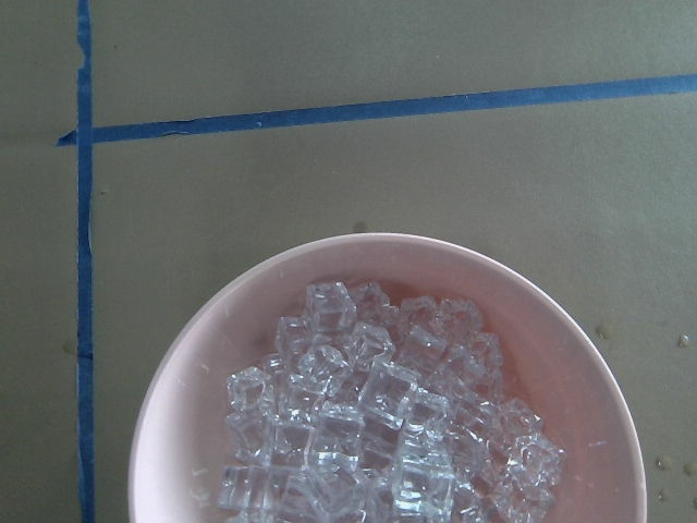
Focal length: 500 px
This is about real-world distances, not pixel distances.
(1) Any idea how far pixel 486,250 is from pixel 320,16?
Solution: 0.180 m
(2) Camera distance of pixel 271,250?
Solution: 0.310 m
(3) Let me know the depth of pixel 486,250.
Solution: 0.301 m
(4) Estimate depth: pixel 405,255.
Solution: 0.216 m
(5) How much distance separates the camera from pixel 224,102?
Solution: 0.320 m
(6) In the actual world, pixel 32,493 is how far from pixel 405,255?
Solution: 0.280 m
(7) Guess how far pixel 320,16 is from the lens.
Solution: 0.320 m
